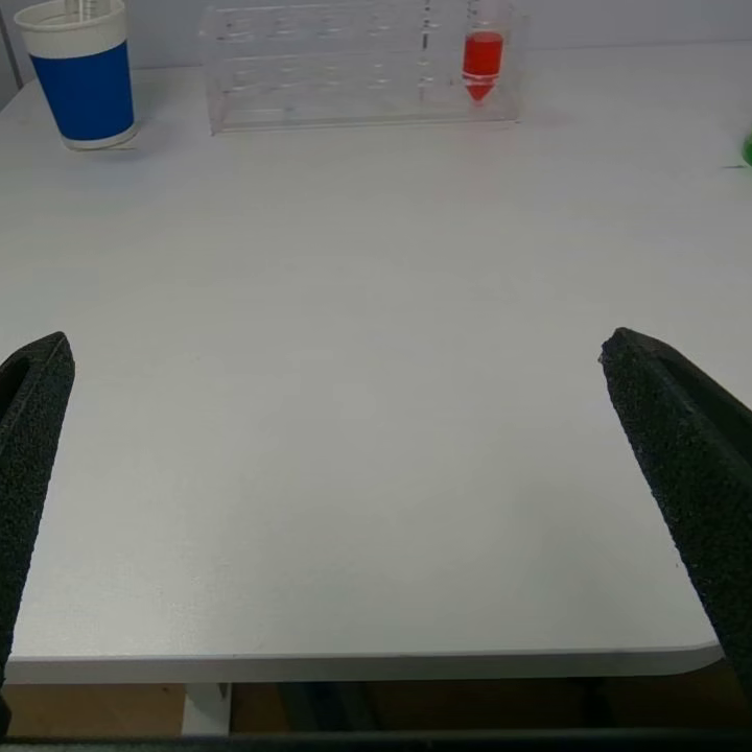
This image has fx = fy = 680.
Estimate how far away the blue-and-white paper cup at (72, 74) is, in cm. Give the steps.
True size ~ 6.7 cm
Edge pixels: (37, 77), (129, 70)
Apparent size = sqrt((129 - 37)**2 + (77 - 70)**2) = 92 px
Depth = focal length * true size / apparent size = 680 * 6.7 / 92 = 49.5 cm
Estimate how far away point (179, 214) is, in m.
0.451
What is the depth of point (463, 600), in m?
0.234
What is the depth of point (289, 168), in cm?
49.0
